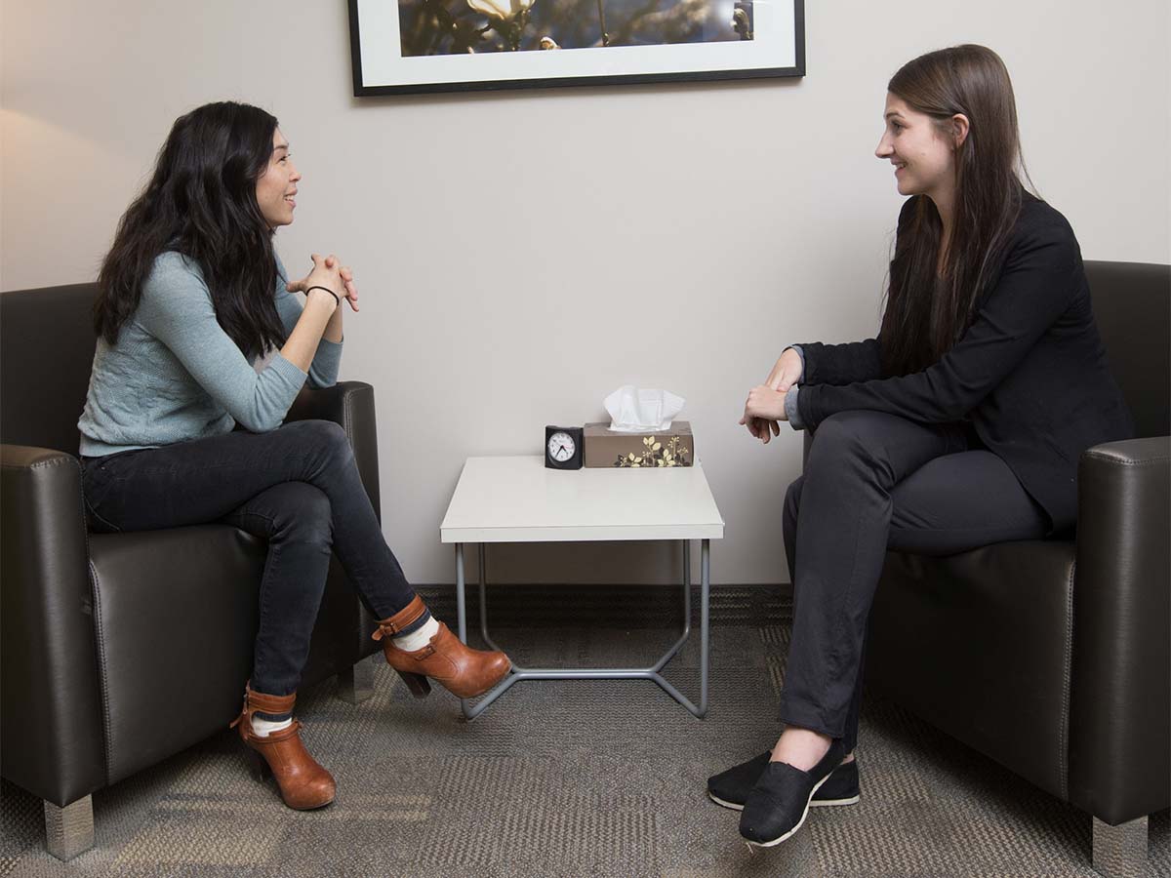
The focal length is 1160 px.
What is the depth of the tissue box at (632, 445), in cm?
238.1
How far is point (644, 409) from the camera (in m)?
2.443
